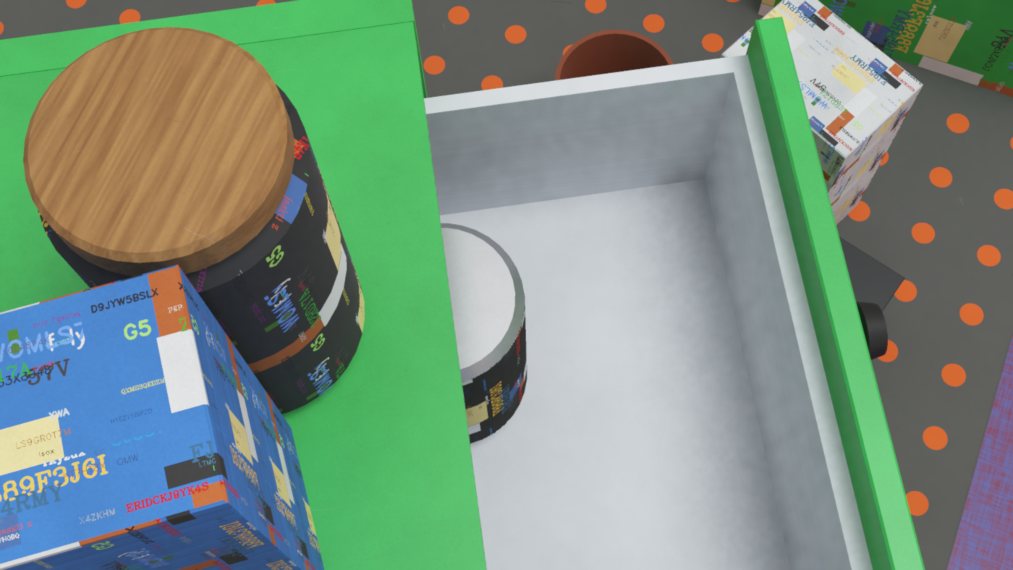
[request] The jar at [200, 197] closer than pixel [963, 59]?
[reply] Yes
[request] From where the camera is, is pixel [130, 310] the more distant one compared to pixel [693, 137]?
[reply] No
[request] How far from the camera would you say pixel [255, 432] is, in mm? Roughly is fine. Use a full sentence.
[reply] The depth of pixel [255, 432] is 380 millimetres.
[request] How far off is pixel [933, 376] from whoever took this picture, in mm? Roughly is fine. Use a full sentence.
[reply] The range from the camera to pixel [933, 376] is 823 millimetres.
